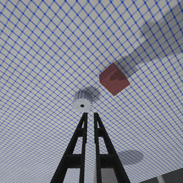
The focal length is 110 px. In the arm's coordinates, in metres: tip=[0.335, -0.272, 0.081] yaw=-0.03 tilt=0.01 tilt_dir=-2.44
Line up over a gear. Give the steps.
Gear: pixel (83, 100)
Where the gripper would land: (91, 81)
Error right in the image ≈ -0.011 m
Error up in the image ≈ -0.021 m
Image right, in the arm's axes = (cos(yaw), sin(yaw)) = (cos(-0.03), sin(-0.03)) = (1.000, -0.030)
Image up, in the arm's axes = (-sin(yaw), cos(yaw)) = (0.030, 1.000)
Move = error right · image right + error up · image up = -0.011 · (1.000, -0.030) + (-0.021) · (0.030, 1.000) = (-0.012, -0.021) m
Target = tip + move = (0.335, -0.272) + (-0.012, -0.021) = (0.323, -0.293) m
Length of the move = √((-0.012)² + (-0.021)²) = 0.024 m
Lined up already (within 0.02 m)? 0.024 ≥ 0.02, so no
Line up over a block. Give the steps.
Block: pixel (113, 79)
Where the gripper would land: (91, 81)
Error right in the image ≈ 0.032 m
Error up in the image ≈ 0.017 m
Image right, in the arm's axes = (cos(yaw), sin(yaw)) = (cos(-0.03), sin(-0.03)) = (1.000, -0.030)
Image up, in the arm's axes = (-sin(yaw), cos(yaw)) = (0.030, 1.000)
Move = error right · image right + error up · image up = 0.032 · (1.000, -0.030) + 0.017 · (0.030, 1.000) = (0.033, 0.016) m
Target = tip + move = (0.335, -0.272) + (0.033, 0.016) = (0.368, -0.256) m
Length of the move = √(0.033² + 0.016²) = 0.037 m
Lined up already (within 0.02 m)? 0.037 ≥ 0.02, so no
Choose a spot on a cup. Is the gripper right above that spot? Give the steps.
Cup: pixel (106, 175)
Where the gripper would land: (91, 81)
Error right in the image ≈ 0.036 m
Error up in the image ≈ -0.220 m
Image right, in the arm's axes = (cos(yaw), sin(yaw)) = (cos(-0.03), sin(-0.03)) = (1.000, -0.030)
Image up, in the arm's axes = (-sin(yaw), cos(yaw)) = (0.030, 1.000)
Move = error right · image right + error up · image up = 0.036 · (1.000, -0.030) + (-0.220) · (0.030, 1.000) = (0.029, -0.221) m
Target = tip + move = (0.335, -0.272) + (0.029, -0.221) = (0.364, -0.493) m
Length of the move = √(0.029² + (-0.221)²) = 0.223 m
Lined up (within 0.02 m)? 0.223 ≥ 0.02, so no
